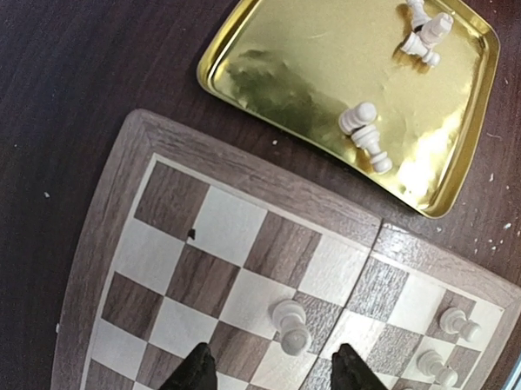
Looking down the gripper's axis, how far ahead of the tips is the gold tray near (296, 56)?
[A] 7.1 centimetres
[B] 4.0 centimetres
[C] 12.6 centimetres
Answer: [C] 12.6 centimetres
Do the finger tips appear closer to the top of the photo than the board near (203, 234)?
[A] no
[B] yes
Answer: [A] no
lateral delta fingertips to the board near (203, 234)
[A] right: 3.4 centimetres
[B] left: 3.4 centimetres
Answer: [B] left: 3.4 centimetres
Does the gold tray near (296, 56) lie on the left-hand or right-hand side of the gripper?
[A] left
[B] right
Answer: [B] right
